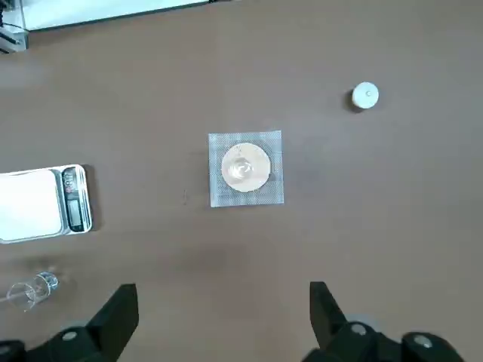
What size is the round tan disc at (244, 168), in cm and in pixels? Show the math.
Actual size ≈ 8.2 cm
Edge pixels: (228, 184), (263, 150)
Apparent size = √((263 − 228)² + (184 − 150)²) = 49 px
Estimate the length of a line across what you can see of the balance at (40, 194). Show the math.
Actual size ≈ 14.3 cm
Edge pixels: (37, 169), (46, 236)
Apparent size = √((46 − 37)² + (236 − 169)²) = 68 px
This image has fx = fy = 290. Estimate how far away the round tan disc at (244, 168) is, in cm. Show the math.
Distance from the camera = focal length × actual size ÷ apparent size = 290 × 8.2 ÷ 49 = 48.5 cm
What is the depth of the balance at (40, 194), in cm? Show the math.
Distance from the camera = focal length × actual size ÷ apparent size = 290 × 14.3 ÷ 68 = 61.0 cm
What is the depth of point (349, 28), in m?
0.608
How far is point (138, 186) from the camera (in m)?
0.635
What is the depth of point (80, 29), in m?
0.632
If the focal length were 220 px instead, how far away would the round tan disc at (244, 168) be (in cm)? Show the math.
Distance from the camera = focal length × actual size ÷ apparent size = 220 × 8.2 ÷ 49 = 36.8 cm
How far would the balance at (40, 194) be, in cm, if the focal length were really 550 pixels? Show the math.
Distance from the camera = focal length × actual size ÷ apparent size = 550 × 14.3 ÷ 68 = 115.7 cm
